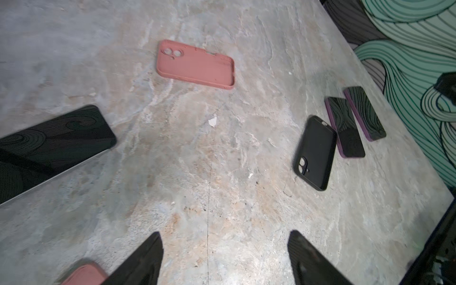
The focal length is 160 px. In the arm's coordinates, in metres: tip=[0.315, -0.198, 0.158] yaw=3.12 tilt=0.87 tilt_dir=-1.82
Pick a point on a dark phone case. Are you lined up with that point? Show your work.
Dark phone case: at (317, 144)
Where the gripper would land if lowered vertically: (195, 224)
Offset right in the image: about 0.255 m
Offset up in the image: about 0.143 m
Image right, in the arm's axes = (cos(yaw), sin(yaw)) = (cos(3.12), sin(3.12)) = (-1.000, 0.022)
Image up, in the arm's axes = (-sin(yaw), cos(yaw)) = (-0.022, -1.000)
Move = offset right * image right + offset up * image up = 0.255 * (-1.000, 0.022) + 0.143 * (-0.022, -1.000) = (-0.258, -0.137) m
New position = tip + move = (0.315, -0.198) + (-0.258, -0.137) = (0.057, -0.335) m
Distance to move = sqrt((-0.258)^2 + (-0.137)^2) = 0.292 m
Lined up (within 0.02 m)? 0.292 >= 0.02, so no
